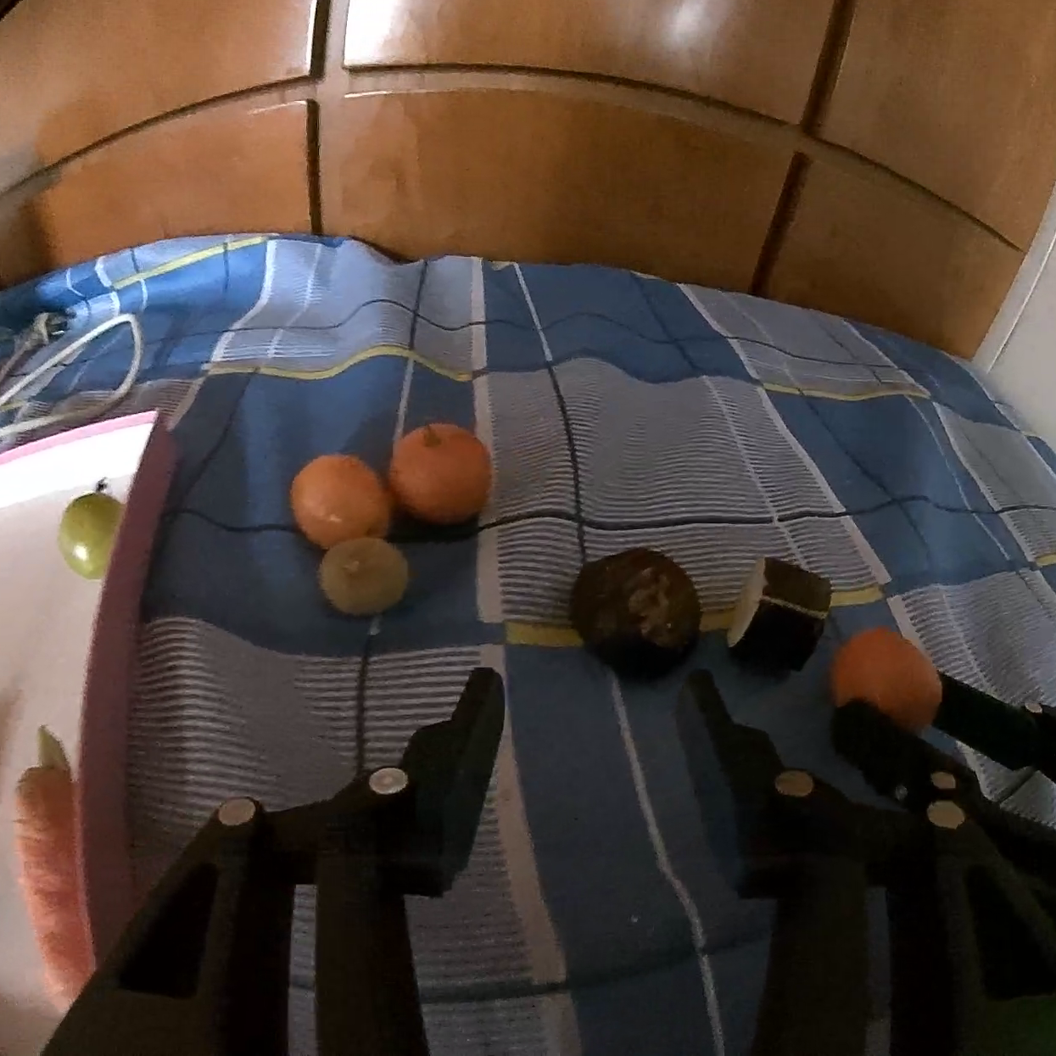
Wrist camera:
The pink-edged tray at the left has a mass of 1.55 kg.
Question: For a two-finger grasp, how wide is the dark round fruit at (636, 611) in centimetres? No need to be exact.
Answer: roughly 4 centimeters

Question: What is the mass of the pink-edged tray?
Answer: 1.55 kg

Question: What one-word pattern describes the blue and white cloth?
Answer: Plaid

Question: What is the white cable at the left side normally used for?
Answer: It is normally used to carry electrical power or signals to a device.

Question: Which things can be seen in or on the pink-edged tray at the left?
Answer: A green fruit and a carrot-like object

